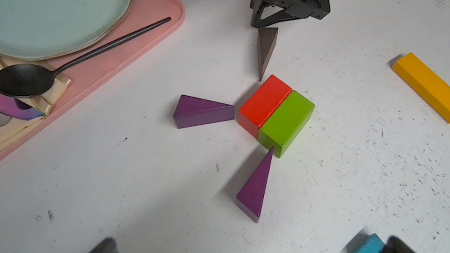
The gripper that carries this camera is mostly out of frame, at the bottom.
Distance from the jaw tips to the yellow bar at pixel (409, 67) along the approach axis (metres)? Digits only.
0.257

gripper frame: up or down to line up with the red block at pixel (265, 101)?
down

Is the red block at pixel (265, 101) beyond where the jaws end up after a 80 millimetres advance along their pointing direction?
Yes.

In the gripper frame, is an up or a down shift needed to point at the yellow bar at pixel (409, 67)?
down

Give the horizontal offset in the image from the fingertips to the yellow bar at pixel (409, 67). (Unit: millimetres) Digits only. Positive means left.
-203

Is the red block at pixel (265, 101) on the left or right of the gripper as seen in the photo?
right

